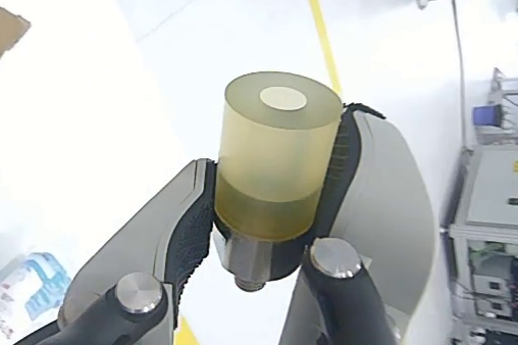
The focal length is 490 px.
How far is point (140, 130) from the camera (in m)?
0.558
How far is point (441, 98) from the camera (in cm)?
404.6
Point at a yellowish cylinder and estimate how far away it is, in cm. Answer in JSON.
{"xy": [278, 162], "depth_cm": 10.0}
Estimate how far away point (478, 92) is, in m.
4.968
